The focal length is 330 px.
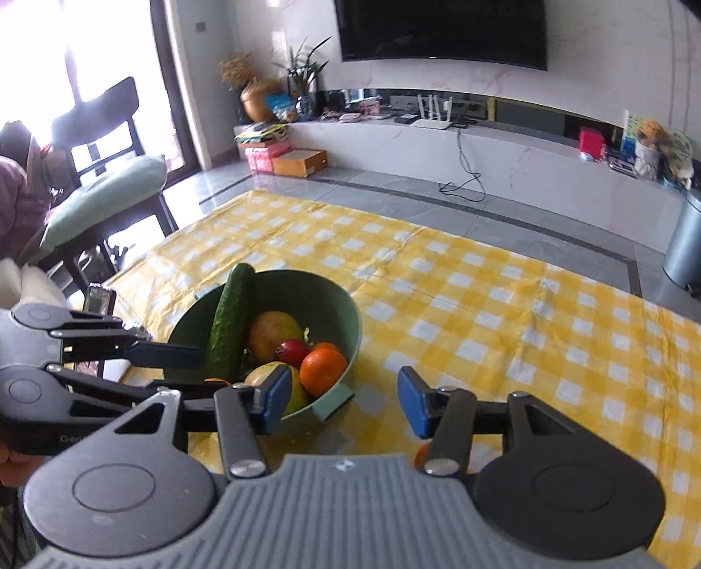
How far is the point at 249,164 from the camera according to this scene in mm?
2233

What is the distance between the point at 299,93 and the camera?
2005 millimetres

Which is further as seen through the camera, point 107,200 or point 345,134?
point 345,134

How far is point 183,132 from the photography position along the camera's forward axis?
233.6cm

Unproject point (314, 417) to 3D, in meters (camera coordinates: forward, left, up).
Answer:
(0.245, 0.028, -0.105)

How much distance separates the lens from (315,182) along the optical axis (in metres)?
1.883

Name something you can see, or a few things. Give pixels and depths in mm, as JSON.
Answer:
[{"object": "stand", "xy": [99, 300], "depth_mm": 334}, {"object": "green bowl", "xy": [326, 307], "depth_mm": 352}, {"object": "green cushion", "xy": [104, 191], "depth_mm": 761}, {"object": "cucumber", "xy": [230, 324], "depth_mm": 318}]

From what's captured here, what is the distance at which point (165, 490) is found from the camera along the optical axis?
1.71 inches

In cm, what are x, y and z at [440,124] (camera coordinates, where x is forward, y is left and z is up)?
(157.6, -48.1, 86.1)

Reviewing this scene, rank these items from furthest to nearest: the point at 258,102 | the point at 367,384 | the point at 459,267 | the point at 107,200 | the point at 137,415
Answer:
1. the point at 258,102
2. the point at 107,200
3. the point at 459,267
4. the point at 367,384
5. the point at 137,415

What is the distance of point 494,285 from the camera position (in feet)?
1.413

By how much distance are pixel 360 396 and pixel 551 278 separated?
33.1 centimetres

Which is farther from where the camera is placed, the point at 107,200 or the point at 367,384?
the point at 107,200

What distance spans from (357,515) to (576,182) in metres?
1.667

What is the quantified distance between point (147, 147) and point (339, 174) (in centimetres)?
171.2

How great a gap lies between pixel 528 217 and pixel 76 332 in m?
1.602

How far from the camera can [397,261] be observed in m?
0.492

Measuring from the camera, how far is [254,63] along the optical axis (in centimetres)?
214.4
